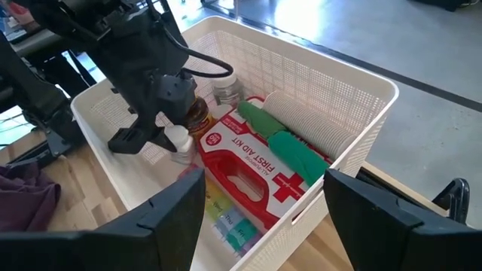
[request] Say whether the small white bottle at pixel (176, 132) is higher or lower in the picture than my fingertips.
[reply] higher
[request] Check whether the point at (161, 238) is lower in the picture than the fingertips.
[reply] yes
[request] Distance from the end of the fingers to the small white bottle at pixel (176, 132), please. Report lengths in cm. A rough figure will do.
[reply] 36 cm
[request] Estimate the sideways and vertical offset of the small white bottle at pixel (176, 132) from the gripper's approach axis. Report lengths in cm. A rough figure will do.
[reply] left 14 cm, down 10 cm
